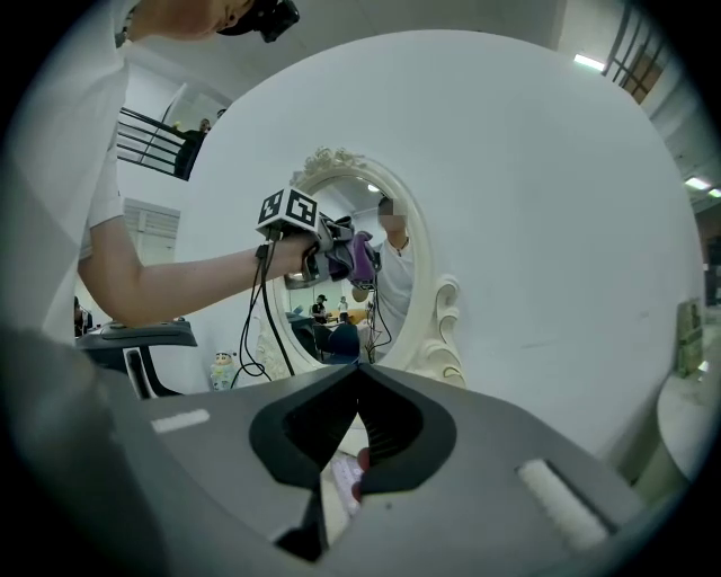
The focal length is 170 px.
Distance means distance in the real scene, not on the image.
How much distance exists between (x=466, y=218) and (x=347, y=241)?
0.852 ft

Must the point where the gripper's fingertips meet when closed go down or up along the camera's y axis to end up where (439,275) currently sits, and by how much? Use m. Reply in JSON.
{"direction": "up", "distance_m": 0.070}

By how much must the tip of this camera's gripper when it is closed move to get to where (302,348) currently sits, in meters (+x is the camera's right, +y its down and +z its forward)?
(-0.176, 0.151, 0.397)

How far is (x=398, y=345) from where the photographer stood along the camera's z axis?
355mm

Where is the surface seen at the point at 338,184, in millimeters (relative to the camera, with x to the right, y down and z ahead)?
(-68, -305, 477)

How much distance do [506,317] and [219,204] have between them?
128.2 centimetres

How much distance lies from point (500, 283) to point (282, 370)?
2.084 ft

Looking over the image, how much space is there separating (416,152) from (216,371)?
36.73 inches

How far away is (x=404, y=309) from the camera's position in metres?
0.387

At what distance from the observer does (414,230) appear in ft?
1.110

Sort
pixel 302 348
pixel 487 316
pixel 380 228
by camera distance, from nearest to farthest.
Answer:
1. pixel 487 316
2. pixel 380 228
3. pixel 302 348

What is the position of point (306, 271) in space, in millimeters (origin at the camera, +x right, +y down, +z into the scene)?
(-90, -22, 279)

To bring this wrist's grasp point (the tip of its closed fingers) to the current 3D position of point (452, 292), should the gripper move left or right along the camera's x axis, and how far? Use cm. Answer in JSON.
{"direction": "right", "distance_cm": 18.6}

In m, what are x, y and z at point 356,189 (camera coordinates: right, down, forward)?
(-0.012, -0.271, 0.454)

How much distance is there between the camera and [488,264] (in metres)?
0.297

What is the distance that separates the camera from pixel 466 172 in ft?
1.016

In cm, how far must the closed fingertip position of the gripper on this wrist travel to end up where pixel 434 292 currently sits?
26.3

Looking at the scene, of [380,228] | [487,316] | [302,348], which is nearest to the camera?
[487,316]

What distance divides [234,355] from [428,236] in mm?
757

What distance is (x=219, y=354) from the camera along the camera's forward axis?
502 millimetres

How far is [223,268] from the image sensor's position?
209 mm

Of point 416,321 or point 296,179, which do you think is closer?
point 416,321

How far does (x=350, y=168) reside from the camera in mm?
410

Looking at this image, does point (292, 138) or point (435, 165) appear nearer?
point (435, 165)

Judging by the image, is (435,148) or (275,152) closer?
(435,148)

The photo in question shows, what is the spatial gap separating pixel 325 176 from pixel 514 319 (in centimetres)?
60.7

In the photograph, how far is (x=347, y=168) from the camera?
41.3 centimetres
